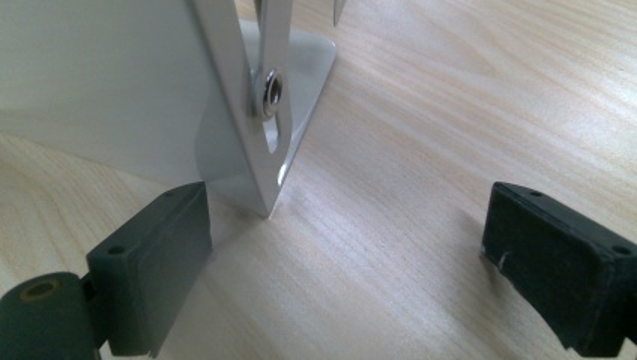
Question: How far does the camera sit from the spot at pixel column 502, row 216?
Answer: Somewhere near 8 centimeters.

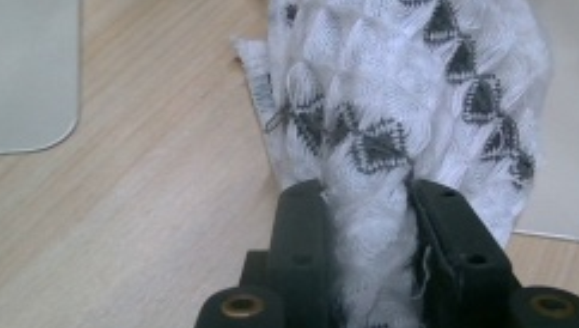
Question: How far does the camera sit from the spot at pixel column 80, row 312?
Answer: Somewhere near 11 centimeters.

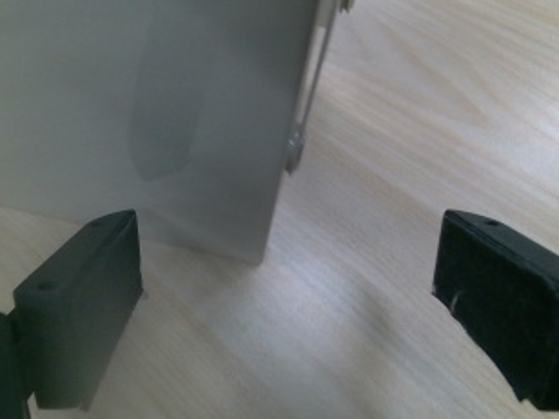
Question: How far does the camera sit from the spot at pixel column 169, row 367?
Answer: Somewhere near 11 centimeters.

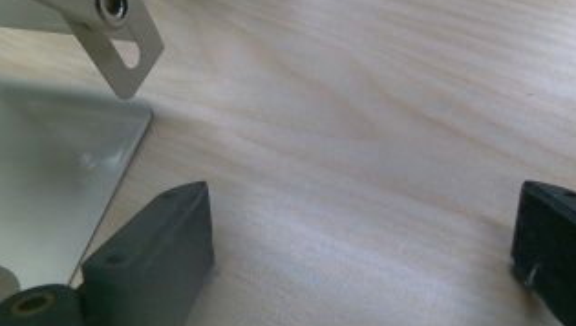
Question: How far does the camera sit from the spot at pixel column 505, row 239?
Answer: Somewhere near 10 centimeters.

